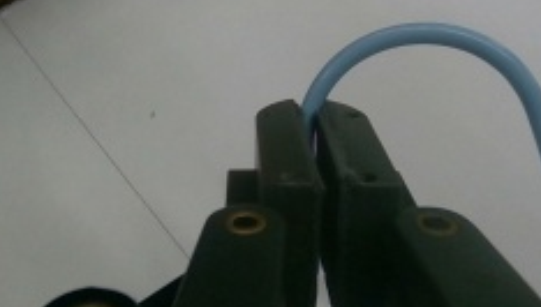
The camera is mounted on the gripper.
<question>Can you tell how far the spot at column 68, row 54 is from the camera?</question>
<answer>About 250 mm.</answer>
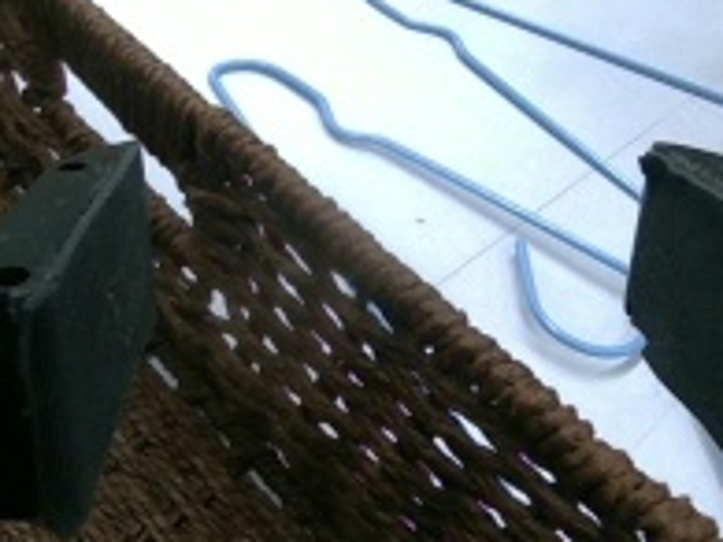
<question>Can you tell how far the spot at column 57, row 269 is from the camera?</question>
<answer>About 79 mm.</answer>
